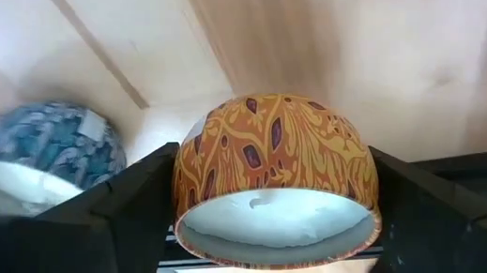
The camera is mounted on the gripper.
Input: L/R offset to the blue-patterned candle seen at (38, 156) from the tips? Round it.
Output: left by 8 cm
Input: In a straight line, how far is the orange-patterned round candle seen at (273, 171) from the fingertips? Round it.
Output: 4 cm
